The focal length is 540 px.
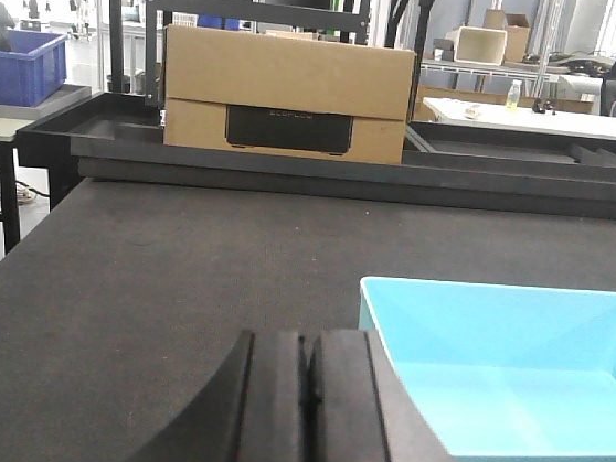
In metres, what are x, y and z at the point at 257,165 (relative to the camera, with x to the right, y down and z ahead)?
(-0.095, -0.123, 1.024)

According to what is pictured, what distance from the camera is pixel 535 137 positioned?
158.9 centimetres

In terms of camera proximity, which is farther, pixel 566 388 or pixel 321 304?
pixel 321 304

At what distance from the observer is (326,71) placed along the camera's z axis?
103.7 centimetres

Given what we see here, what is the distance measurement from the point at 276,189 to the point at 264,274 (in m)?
0.332

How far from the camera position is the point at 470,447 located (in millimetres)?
487

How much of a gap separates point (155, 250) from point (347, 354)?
2.286 feet

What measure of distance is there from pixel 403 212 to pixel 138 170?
488 mm

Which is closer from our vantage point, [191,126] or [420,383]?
[420,383]

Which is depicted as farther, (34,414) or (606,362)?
(606,362)

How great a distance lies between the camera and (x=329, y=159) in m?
1.044

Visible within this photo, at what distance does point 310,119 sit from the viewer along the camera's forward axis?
1.066 metres

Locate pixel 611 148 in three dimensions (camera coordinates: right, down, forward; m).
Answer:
(0.879, -0.242, 1.615)

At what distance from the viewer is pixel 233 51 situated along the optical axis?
0.995 m

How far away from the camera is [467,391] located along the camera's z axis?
21.70 inches

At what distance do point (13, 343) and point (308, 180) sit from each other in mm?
612

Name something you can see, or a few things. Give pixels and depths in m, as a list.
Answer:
- dark blue bin (6, 65): 1.336 m
- cardboard box (288, 93): 1.014 m

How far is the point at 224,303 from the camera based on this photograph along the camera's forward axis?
2.156ft
